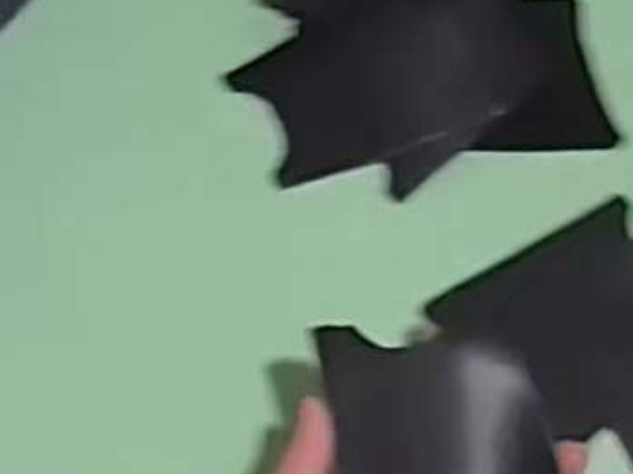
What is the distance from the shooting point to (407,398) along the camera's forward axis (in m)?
0.456

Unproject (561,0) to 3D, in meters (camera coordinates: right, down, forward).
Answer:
(0.130, -0.125, 0.636)

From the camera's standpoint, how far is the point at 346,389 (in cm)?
45.6

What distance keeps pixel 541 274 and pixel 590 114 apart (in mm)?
96

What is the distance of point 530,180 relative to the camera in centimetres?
58.2

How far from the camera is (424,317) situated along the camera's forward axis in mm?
550

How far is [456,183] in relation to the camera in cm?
57.9

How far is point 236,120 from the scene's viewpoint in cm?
58.7

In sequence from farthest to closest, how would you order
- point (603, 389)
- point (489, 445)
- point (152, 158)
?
point (152, 158)
point (603, 389)
point (489, 445)

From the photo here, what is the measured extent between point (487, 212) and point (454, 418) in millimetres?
146

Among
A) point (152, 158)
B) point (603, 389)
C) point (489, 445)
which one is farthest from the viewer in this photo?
point (152, 158)

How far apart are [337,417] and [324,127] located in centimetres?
18.4

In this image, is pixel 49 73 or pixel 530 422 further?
pixel 49 73

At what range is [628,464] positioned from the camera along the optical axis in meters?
0.523

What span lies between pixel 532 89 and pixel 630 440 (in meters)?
0.181

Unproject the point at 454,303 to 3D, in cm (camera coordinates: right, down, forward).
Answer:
(6.3, 3.0, 55.0)

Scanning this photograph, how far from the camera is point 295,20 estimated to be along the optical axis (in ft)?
2.018

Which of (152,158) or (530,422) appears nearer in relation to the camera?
(530,422)

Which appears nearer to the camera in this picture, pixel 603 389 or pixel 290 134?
pixel 603 389

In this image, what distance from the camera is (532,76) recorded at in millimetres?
606

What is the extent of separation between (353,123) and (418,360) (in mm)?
167

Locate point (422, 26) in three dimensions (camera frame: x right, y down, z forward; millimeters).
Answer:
(55, -109, 616)

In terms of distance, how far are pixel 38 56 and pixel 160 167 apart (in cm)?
8.4
